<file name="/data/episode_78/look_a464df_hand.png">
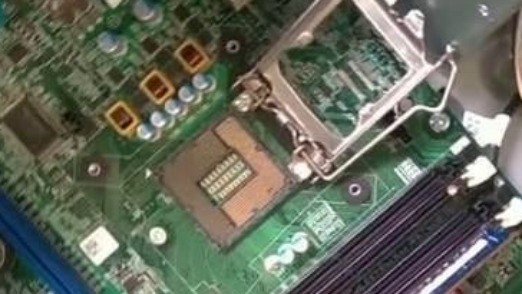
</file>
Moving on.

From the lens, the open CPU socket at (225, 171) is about 9 inches away.
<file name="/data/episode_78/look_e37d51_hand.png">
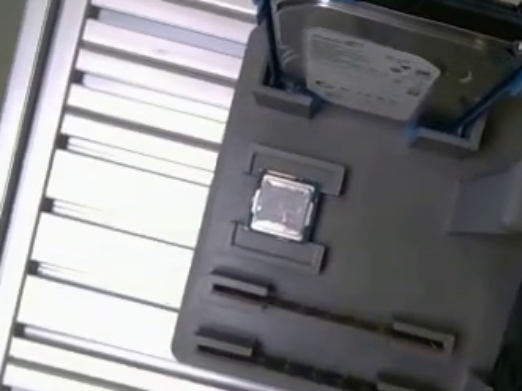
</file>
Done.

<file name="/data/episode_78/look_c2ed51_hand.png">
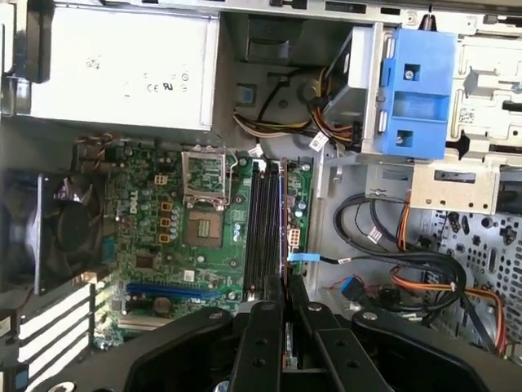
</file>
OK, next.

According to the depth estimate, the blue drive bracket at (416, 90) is 8 inches from the camera.
